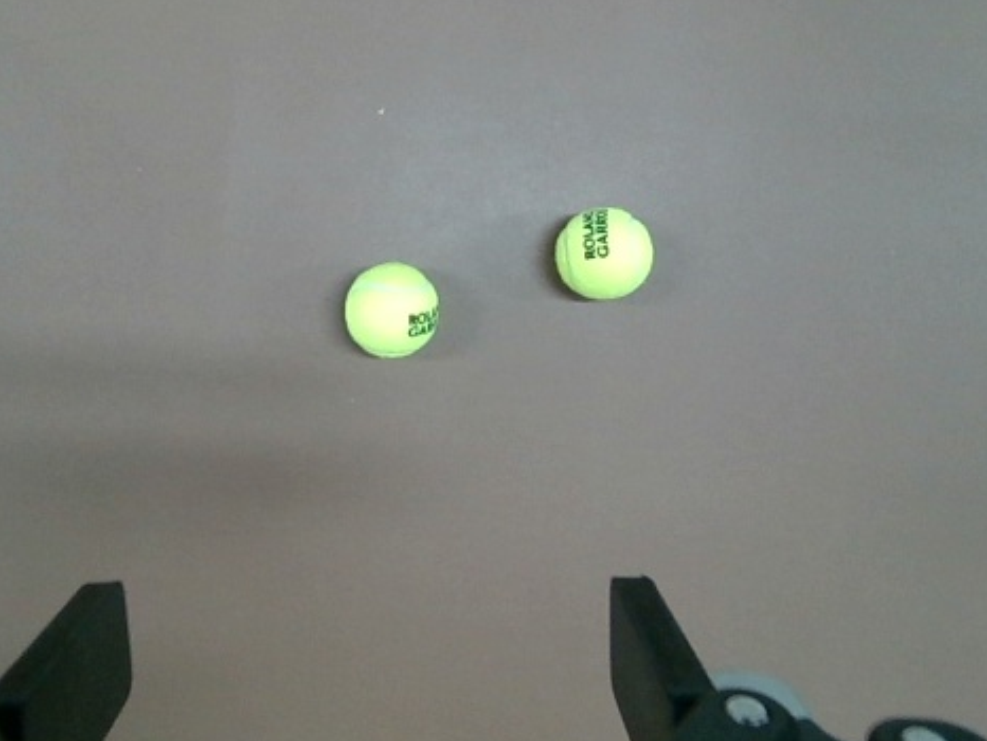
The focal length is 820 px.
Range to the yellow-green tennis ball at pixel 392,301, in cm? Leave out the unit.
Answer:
56.5
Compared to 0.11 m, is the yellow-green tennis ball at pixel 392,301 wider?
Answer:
No
